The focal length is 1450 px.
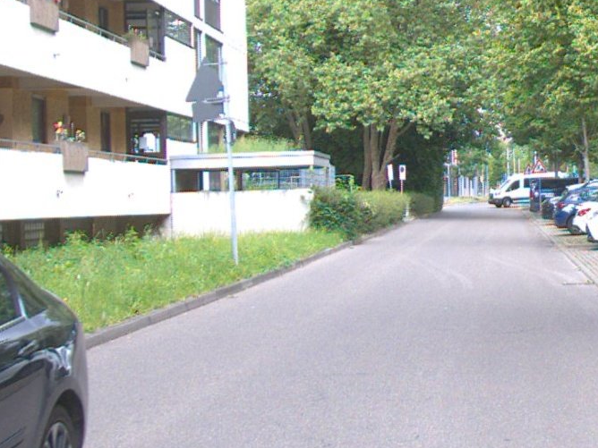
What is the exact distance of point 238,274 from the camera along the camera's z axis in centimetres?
2345

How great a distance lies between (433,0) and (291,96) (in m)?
8.44

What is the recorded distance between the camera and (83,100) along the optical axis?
38.7 metres

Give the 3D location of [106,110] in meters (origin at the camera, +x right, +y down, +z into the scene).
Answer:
(-4.99, -2.85, 39.17)

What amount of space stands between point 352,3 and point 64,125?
3709 centimetres

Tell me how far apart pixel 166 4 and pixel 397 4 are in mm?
32550

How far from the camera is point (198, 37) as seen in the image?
48090 millimetres

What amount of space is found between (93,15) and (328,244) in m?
8.97

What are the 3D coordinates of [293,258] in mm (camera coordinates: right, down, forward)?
(-93, 662, 29471)

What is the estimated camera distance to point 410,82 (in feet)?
232

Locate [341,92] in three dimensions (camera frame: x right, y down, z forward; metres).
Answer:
(2.10, -6.12, 71.13)

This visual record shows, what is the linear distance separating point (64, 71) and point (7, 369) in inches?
1037

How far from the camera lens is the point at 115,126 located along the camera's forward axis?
135 ft

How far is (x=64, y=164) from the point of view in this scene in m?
31.2

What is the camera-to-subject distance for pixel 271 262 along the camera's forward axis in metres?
27.1

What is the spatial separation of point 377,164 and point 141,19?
3459 centimetres

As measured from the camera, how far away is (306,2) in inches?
2858

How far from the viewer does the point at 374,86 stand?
70.9 m
